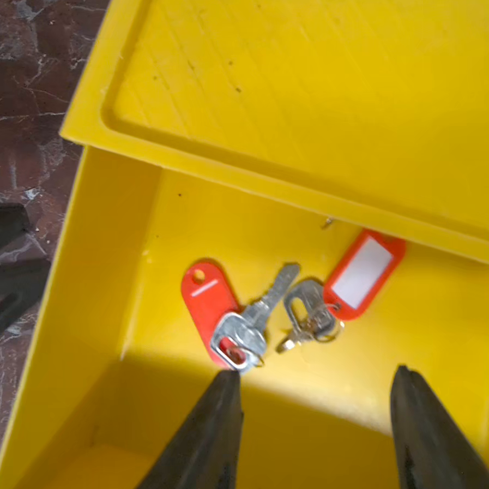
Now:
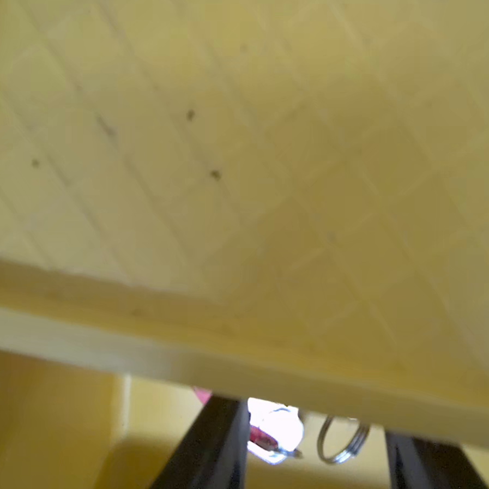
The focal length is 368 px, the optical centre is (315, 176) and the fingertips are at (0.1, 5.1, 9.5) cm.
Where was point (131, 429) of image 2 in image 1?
[131, 346]
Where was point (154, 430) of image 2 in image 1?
[149, 349]
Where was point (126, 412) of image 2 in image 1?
[131, 329]
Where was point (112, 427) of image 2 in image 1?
[118, 341]
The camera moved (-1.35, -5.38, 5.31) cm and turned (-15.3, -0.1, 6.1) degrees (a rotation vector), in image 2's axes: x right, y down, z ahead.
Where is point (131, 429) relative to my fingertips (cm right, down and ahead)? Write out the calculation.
In image 1: (131, 346)
Lens distortion: small
With the camera's turn undone = (131, 346) rotated by (15.3, 0.1, -6.1) degrees = (160, 254)
Disparity in y = 254 - 429 = -175 px
Pixels from centre = 254 - 176 = 78 px
Depth = (focal length * move down - pixels from centre * move ahead) / disparity = (368 * (-5.38) - 78 * 5.31) / (-175) = (-1979.84 - 414.18) / (-175) = -2394.02 / (-175) = 13.7 cm
Right of the camera ≈ -6.8 cm
Down from the camera ≈ 8.8 cm
From the fingertips = (right, down, depth) - fingertips = (-6.8, 8.8, 13.7) - (0.1, 5.1, 9.5) = (-6.9, 3.7, 4.2) cm
Between the fingers? no
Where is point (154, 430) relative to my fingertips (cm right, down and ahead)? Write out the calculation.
In image 1: (149, 349)
Lens distortion: small
With the camera's turn undone = (149, 349) rotated by (15.3, 0.1, -6.1) degrees = (177, 255)
Disparity in y = 255 - 430 = -175 px
Pixels from centre = 255 - 176 = 79 px
Depth = (focal length * move down - pixels from centre * move ahead) / disparity = (368 * (-5.38) - 79 * 5.31) / (-175) = (-1979.84 - 419.49) / (-175) = -2399.33 / (-175) = 13.7 cm
Right of the camera ≈ -6.0 cm
Down from the camera ≈ 8.9 cm
From the fingertips = (right, down, depth) - fingertips = (-6.0, 8.9, 13.7) - (0.1, 5.1, 9.5) = (-6.1, 3.8, 4.2) cm
Between the fingers? no
